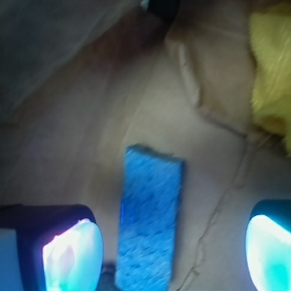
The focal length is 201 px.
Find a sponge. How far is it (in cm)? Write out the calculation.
Position in the image: (147, 218)
Edge pixels: (119, 216), (176, 221)
Apparent size = √((176 - 119)² + (221 - 216)²) = 57 px
Real size ≈ 2.6 cm
Distance from the camera = focal length · real size / apparent size = 201 · 2.6 / 57 = 9.2 cm
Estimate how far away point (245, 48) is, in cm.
9.9
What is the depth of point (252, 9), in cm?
9.2
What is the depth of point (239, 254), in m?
0.102
